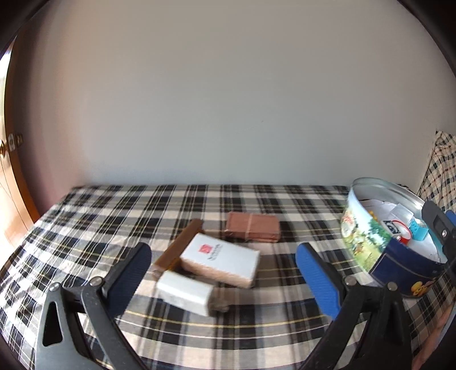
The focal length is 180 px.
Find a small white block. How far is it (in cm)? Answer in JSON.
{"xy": [185, 292], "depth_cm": 12.3}
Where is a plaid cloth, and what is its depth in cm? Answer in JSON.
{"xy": [256, 330], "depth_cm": 12.0}
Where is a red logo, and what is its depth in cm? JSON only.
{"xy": [205, 249], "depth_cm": 17.8}
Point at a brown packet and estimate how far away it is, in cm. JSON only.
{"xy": [252, 230], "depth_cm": 22.1}
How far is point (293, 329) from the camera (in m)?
0.116
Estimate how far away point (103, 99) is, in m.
0.291
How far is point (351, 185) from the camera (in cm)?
23.2
